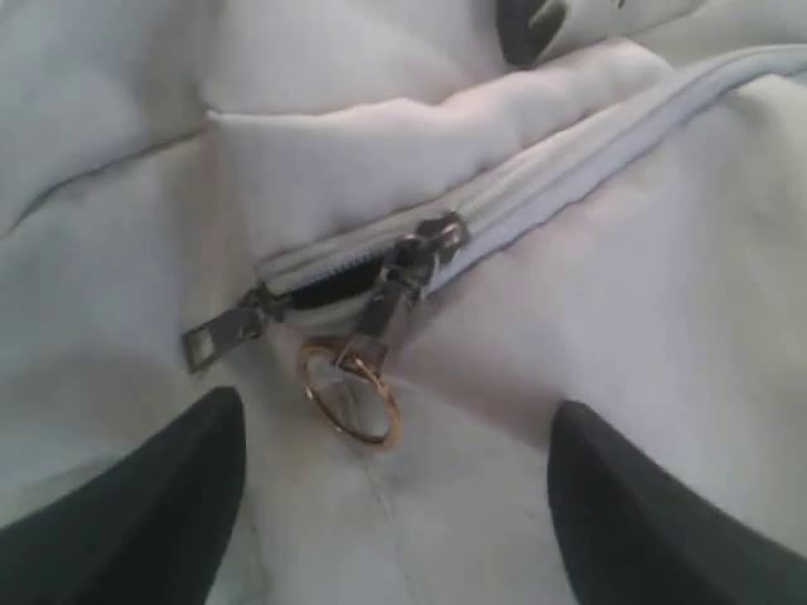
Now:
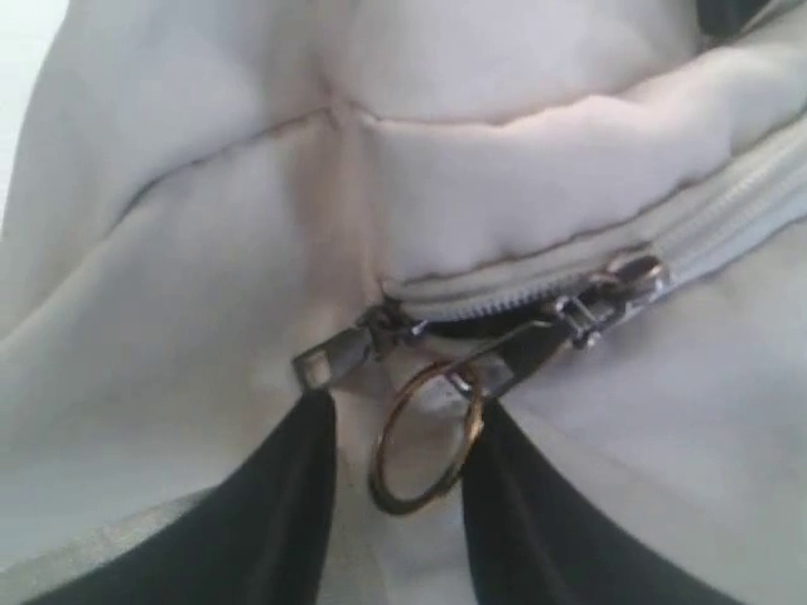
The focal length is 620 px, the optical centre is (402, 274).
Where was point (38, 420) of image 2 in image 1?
out of view
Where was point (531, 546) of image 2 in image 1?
on the gripper
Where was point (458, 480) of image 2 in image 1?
on the gripper
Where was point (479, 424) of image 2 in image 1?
on the gripper
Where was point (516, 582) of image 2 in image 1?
on the gripper
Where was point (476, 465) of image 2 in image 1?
on the gripper
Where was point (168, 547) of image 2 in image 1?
on the gripper
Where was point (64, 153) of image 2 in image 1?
out of view
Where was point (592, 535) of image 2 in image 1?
on the gripper
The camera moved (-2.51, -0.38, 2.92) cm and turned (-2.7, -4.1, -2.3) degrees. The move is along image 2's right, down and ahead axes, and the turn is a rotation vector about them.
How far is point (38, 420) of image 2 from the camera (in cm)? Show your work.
Same point in image 1: out of view, so can't triangulate
Estimated depth: about 13.6 cm
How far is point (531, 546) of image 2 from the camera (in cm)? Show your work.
Same point in image 1: it moves with the camera, so can't triangulate
Estimated depth: about 7.1 cm
